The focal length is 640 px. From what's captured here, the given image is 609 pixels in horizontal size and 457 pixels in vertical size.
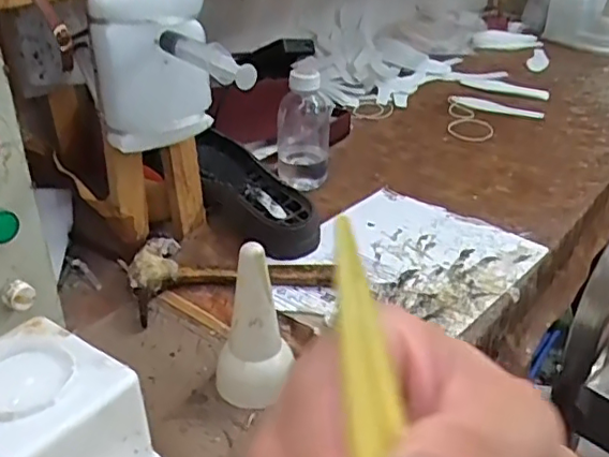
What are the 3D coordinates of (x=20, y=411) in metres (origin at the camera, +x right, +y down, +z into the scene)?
(-0.171, 0.110, 0.387)

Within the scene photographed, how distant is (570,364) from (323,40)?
0.971m

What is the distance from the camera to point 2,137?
0.524 meters

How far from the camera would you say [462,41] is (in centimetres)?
152.6

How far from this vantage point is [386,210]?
829 millimetres

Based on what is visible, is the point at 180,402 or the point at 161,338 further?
the point at 161,338

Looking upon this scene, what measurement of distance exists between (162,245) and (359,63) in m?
0.750

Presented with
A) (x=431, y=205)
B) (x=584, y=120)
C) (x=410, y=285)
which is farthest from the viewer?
(x=584, y=120)

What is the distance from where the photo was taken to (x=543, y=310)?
77.7cm

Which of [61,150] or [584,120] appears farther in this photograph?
[584,120]

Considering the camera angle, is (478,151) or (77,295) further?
(478,151)

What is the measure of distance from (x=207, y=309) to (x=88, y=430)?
268mm

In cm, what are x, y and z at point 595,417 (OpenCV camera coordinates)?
(24.3, 15.8, 53.5)

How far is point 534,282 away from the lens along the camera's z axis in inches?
28.17

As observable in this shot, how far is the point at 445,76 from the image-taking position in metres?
1.363

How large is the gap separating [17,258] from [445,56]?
1.147 meters

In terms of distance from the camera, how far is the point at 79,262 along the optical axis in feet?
2.381

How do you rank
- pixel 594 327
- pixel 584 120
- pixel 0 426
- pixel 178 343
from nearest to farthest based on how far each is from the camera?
1. pixel 0 426
2. pixel 594 327
3. pixel 178 343
4. pixel 584 120

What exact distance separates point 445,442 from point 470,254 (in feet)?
2.063

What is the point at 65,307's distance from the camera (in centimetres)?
65.6

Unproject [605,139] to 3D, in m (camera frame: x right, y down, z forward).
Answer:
(0.492, -0.145, 1.046)

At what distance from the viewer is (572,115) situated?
1.162 m

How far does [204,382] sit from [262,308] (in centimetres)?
10.7
